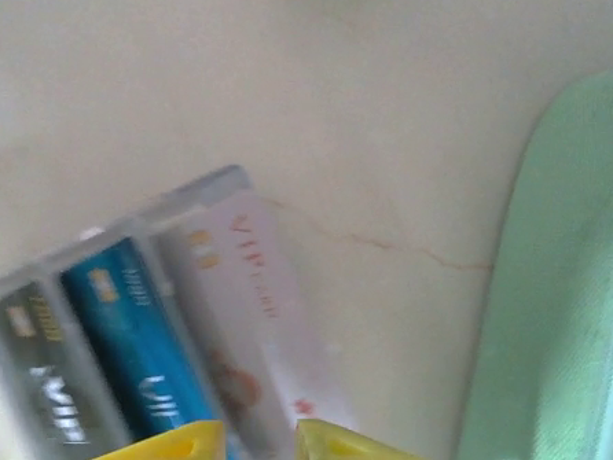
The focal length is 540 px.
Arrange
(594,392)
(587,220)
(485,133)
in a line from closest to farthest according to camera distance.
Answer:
(594,392) < (587,220) < (485,133)

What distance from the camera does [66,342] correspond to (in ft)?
0.526

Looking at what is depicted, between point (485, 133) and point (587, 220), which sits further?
point (485, 133)

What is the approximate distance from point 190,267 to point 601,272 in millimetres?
119

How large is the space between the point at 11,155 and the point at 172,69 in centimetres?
7.1

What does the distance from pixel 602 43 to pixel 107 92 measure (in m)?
0.196

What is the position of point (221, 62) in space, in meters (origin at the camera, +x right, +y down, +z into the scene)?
(-0.033, -0.065, 0.210)

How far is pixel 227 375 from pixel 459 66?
0.149 m

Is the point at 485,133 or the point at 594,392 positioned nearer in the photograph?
the point at 594,392

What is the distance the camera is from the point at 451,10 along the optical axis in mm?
221

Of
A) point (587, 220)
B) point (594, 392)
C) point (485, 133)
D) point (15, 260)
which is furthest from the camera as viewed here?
point (485, 133)

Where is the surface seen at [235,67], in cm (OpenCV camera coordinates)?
(-2.8, -6.3, 21.1)

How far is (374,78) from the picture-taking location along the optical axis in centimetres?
21.7

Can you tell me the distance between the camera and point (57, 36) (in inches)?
8.01

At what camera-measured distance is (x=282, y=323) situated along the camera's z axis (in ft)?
0.502

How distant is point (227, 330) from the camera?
16.2cm

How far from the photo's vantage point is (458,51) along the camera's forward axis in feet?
0.725

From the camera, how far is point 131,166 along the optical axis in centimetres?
20.6

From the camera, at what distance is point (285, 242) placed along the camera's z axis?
8.37 inches

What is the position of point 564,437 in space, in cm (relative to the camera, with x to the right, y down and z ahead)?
(7.3, 6.0, 15.9)

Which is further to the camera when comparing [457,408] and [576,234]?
[457,408]

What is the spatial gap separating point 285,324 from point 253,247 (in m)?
0.024
